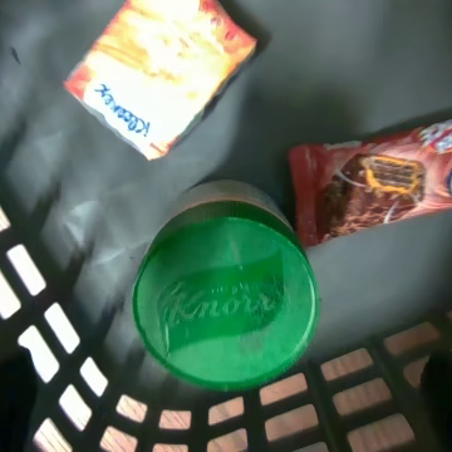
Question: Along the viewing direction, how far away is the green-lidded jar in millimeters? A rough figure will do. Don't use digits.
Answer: One hundred forty-two millimetres.

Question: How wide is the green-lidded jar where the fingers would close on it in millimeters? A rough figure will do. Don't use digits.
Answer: Sixty-four millimetres.

